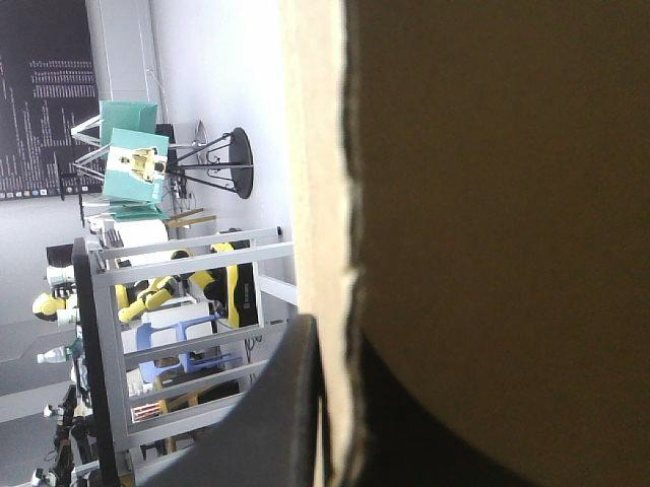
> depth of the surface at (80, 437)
92.8 in
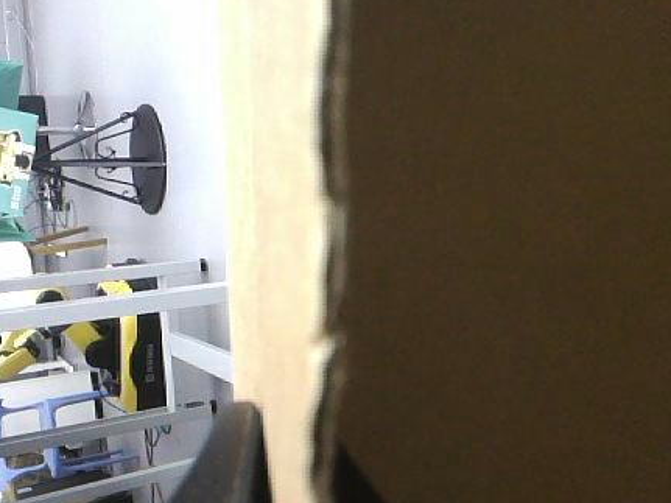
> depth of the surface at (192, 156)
126.8 in
